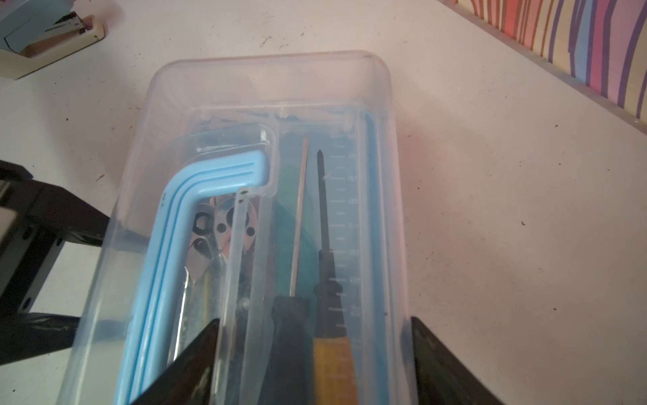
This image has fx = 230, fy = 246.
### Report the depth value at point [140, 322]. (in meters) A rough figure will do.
Around 0.09 m

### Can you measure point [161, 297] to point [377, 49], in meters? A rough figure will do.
Around 0.33 m

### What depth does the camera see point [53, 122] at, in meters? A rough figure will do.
Around 0.30 m

